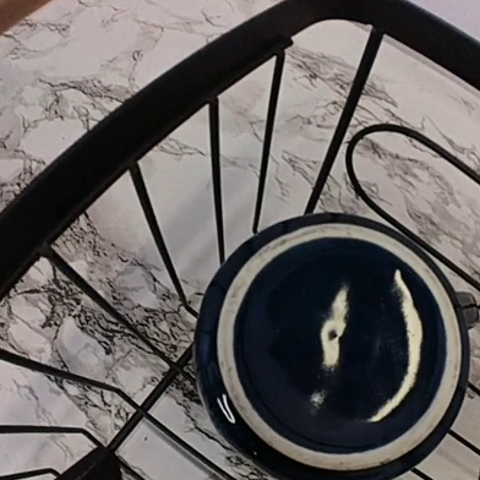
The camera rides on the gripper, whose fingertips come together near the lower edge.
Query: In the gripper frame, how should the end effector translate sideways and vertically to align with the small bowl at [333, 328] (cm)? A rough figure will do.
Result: 1 right, 2 up
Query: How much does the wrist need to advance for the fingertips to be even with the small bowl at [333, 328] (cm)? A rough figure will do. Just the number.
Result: 3
